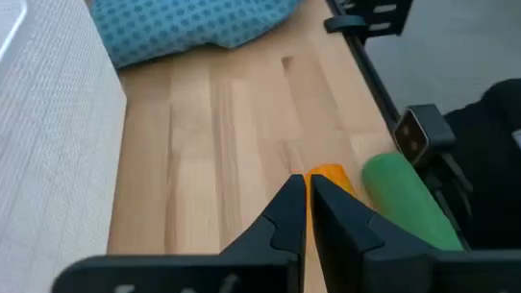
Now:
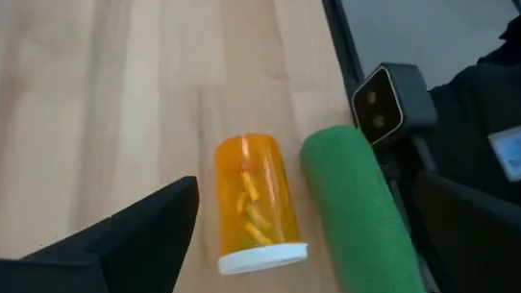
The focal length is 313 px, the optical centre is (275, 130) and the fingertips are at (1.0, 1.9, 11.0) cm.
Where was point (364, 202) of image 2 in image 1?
[412, 201]
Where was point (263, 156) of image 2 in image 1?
[336, 176]
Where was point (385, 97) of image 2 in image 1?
[414, 129]
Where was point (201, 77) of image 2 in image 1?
[285, 135]
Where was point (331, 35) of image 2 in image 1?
[371, 95]
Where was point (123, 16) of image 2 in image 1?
[228, 104]
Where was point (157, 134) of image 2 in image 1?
[262, 175]
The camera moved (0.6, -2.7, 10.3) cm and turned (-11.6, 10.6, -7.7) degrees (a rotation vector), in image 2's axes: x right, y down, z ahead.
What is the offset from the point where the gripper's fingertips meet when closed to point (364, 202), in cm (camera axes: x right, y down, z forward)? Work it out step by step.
Match in image 1: (412, 201)
Lens distortion: small
Without the rotation = (412, 201) rotated by (11.6, -10.6, 7.7) degrees = (339, 147)
Disparity in y = 147 − 202 = -55 px
Pixels from centre = 147 − 130 = 17 px
Depth = (focal length × move down − pixels from centre × move ahead) ÷ disparity = (313 × (-2.7) − 17 × 10.3) ÷ (-55) = (-845.1 − 175.1) ÷ (-55) = -1020.2 ÷ (-55) = 18.5 cm
Right of the camera = (x − centre x) × depth ÷ focal length = (364 − 275) × 18.5 ÷ 313 = 5.3 cm
Down from the camera = (y − centre y) × depth ÷ focal length = (202 − 130) × 18.5 ÷ 313 = 4.3 cm
From the fingertips = (right, down, depth) − fingertips = (5.3, 4.3, 18.5) − (1.0, 1.9, 11.0) = (4.3, 2.4, 7.5) cm
Between the fingers? no
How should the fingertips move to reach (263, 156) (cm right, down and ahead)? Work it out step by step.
Match in image 1: (336, 176)
Lens distortion: small
Without the rotation = (336, 176) rotated by (11.6, -10.6, 7.7) degrees = (275, 116)
Disparity in y = 116 − 156 = -40 px
Pixels from centre = 116 − 130 = -14 px
Depth = (focal length × move down − pixels from centre × move ahead) ÷ disparity = (313 × (-2.7) − (-14) × 10.3) ÷ (-40) = (-845.1 − (-144.2)) ÷ (-40) = -700.9 ÷ (-40) = 17.5 cm
Right of the camera = (x − centre x) × depth ÷ focal length = (263 − 275) × 17.5 ÷ 313 = -0.7 cm
Down from the camera = (y − centre y) × depth ÷ focal length = (156 − 130) × 17.5 ÷ 313 = 1.5 cm
From the fingertips = (right, down, depth) − fingertips = (-0.7, 1.5, 17.5) − (1.0, 1.9, 11.0) = (-1.7, -0.4, 6.5) cm
Between the fingers? no
